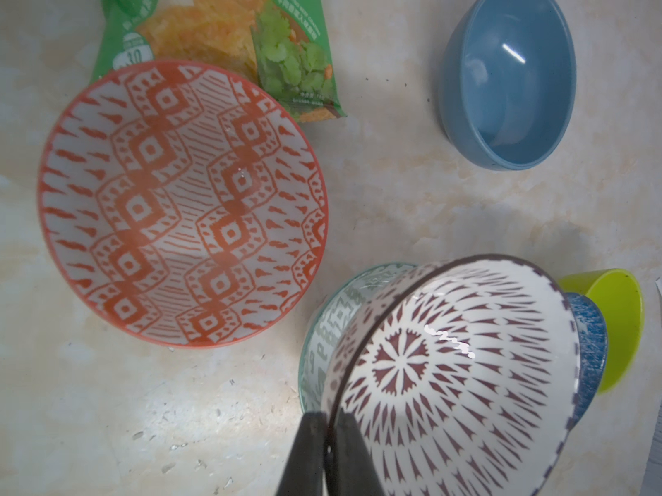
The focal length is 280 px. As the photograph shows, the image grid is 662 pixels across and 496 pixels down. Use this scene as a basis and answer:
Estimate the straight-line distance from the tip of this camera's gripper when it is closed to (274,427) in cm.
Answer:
13.1

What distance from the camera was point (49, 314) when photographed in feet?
0.465

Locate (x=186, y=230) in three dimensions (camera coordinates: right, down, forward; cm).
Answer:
(-8.2, -0.9, 15.3)

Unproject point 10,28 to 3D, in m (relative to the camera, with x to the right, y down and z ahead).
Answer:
(-0.154, -0.099, 0.129)

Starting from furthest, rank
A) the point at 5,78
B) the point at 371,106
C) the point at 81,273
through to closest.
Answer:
the point at 371,106 > the point at 5,78 > the point at 81,273

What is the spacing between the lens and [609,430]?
397 millimetres

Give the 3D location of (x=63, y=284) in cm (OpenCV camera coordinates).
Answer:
(-14.6, 1.9, 14.3)

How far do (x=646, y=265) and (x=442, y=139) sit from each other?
0.382m

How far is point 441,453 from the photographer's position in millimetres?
138

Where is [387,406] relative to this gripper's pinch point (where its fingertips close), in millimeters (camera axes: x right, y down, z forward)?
(34, 23, 50)

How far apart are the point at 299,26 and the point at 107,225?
13.5 centimetres

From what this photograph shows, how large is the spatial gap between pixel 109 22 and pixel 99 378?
17.5cm

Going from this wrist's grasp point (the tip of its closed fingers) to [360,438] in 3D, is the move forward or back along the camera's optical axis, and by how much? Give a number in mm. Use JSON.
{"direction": "back", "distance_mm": 22}

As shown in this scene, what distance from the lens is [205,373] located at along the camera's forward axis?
0.176 metres

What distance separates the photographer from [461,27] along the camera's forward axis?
193mm

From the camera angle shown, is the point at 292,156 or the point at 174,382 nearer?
the point at 292,156

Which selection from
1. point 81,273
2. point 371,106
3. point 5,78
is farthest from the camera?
point 371,106

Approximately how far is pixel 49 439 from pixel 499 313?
25.0 cm

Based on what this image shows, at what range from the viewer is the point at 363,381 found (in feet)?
0.457

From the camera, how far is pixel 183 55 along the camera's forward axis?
0.128 metres

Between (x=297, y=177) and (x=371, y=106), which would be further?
(x=371, y=106)

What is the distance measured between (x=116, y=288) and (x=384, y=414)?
0.459ft

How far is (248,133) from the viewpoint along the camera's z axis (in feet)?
0.472

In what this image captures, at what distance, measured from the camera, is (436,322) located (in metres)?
0.148

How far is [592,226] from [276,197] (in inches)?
14.78

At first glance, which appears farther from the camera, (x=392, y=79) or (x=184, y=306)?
(x=392, y=79)

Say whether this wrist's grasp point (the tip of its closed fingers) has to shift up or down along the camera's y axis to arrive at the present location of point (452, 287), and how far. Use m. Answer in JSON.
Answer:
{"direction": "up", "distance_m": 0.036}
